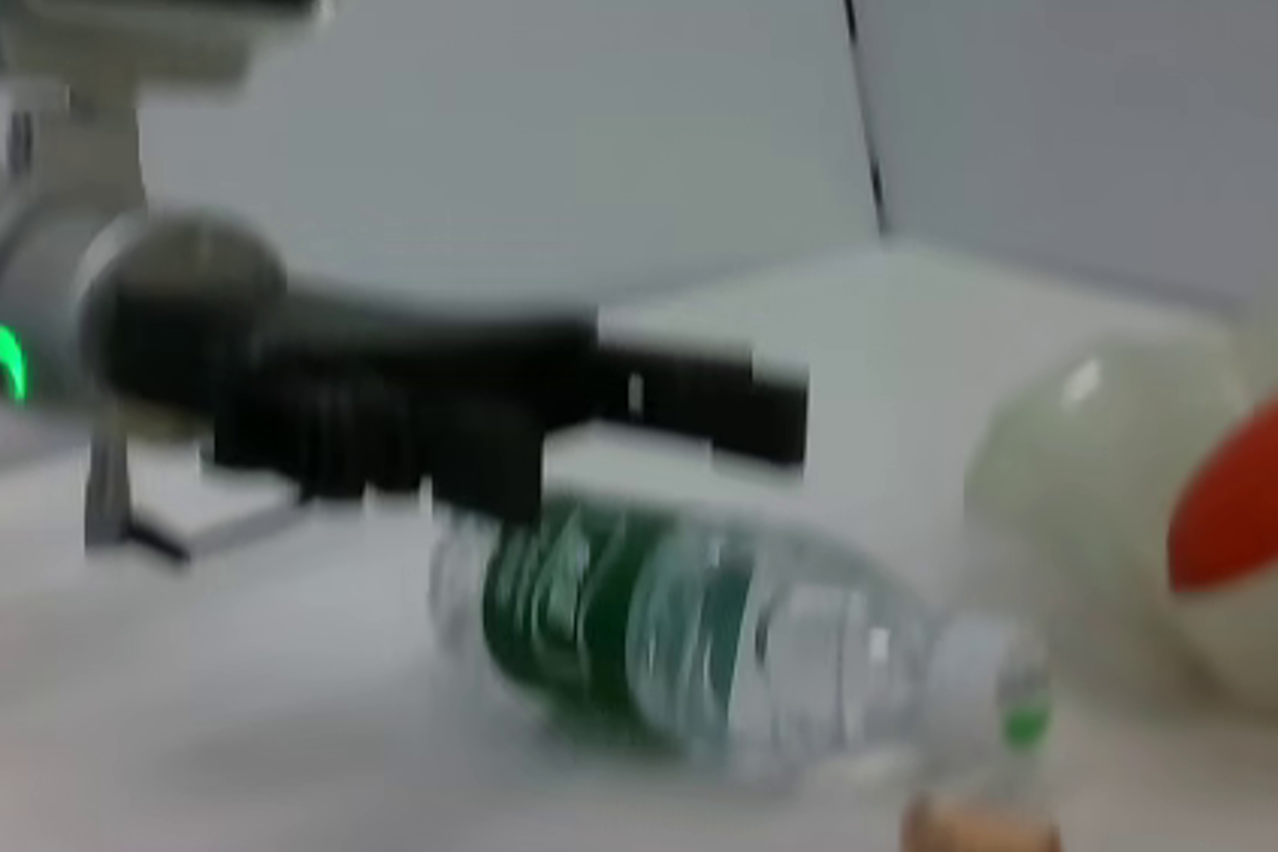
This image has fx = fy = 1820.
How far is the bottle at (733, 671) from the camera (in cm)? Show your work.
Real span ≈ 5.7 cm
Endpoints: (716, 758), (763, 527)
Apparent span = √((763 - 716)² + (758 - 527)²) = 236 px
Distance from the camera = focal length · real span / apparent span = 1820 · 5.7 / 236 = 44.0 cm
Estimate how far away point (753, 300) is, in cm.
91.8
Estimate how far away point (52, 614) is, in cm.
65.8
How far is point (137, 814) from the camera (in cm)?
49.9
